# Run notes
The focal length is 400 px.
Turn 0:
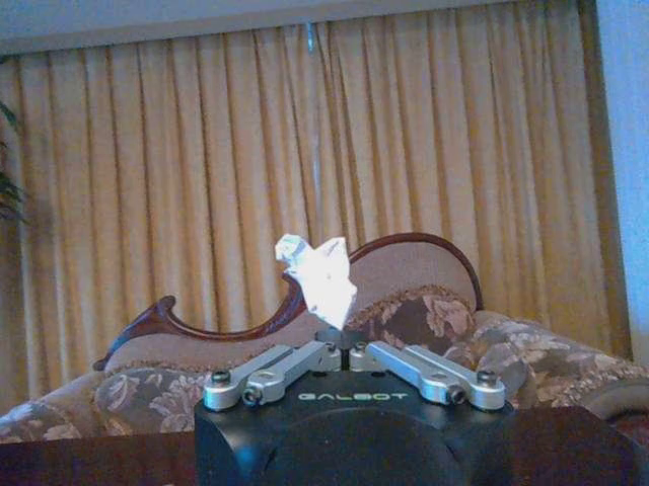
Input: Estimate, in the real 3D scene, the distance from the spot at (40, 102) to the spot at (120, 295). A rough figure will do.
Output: 1.2 m
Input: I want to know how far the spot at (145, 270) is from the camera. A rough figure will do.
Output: 2.3 m
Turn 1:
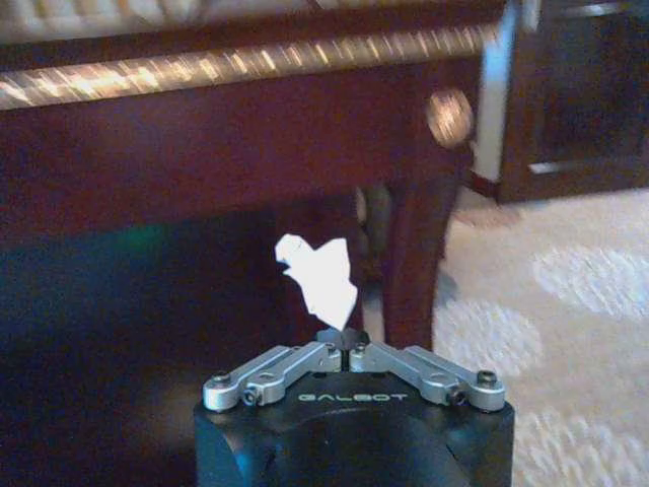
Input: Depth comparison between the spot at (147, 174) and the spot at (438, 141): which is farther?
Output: The spot at (438, 141)
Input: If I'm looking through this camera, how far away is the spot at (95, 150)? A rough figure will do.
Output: 0.3 m
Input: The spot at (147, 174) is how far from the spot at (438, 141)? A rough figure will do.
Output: 0.3 m
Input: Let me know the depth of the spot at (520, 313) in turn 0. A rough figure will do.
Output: 2.2 m
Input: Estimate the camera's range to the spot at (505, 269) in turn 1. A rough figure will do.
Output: 1.4 m
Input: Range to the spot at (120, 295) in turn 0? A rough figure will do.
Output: 2.3 m
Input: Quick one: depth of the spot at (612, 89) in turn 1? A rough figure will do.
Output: 1.7 m
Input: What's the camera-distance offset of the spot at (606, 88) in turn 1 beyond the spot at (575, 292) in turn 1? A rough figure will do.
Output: 0.5 m
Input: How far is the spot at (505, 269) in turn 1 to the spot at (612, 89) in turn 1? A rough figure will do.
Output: 1.0 m
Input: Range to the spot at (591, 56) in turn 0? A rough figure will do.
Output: 2.2 m
